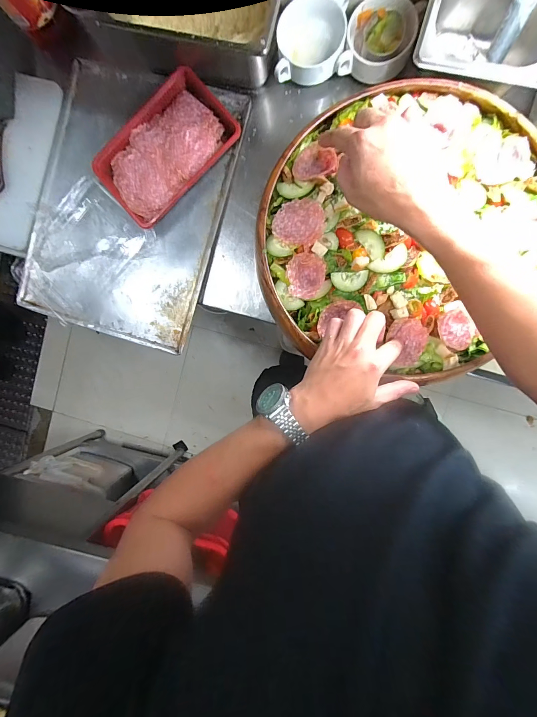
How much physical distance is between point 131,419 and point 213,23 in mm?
1486

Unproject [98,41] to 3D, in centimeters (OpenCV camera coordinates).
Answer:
(-28.4, -52.9, 51.0)

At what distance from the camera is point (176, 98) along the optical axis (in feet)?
1.657

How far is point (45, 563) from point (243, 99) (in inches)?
47.99

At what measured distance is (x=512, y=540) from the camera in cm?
20.0

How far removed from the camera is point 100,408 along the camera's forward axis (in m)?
1.560

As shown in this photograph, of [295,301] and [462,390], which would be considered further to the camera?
[462,390]

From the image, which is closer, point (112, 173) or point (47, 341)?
point (112, 173)

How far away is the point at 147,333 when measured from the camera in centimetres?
55.6

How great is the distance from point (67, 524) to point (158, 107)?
1195mm

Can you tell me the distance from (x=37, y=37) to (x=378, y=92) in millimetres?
609

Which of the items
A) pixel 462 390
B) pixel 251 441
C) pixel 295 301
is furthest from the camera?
pixel 462 390

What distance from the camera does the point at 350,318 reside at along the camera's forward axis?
1.134 feet

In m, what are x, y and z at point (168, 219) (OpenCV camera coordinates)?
(-0.177, -0.245, 0.539)

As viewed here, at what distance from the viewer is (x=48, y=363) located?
1546 millimetres

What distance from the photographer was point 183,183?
522mm

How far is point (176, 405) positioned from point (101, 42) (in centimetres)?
128.7

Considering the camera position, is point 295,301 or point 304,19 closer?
point 295,301

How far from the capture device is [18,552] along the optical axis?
2.677 feet

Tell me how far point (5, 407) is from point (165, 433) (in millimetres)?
908

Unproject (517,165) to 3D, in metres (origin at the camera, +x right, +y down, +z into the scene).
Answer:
(0.308, -0.239, 0.379)

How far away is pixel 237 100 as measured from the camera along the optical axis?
1.700ft

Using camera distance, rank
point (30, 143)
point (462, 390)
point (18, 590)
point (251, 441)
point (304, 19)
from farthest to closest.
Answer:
point (462, 390)
point (18, 590)
point (30, 143)
point (304, 19)
point (251, 441)
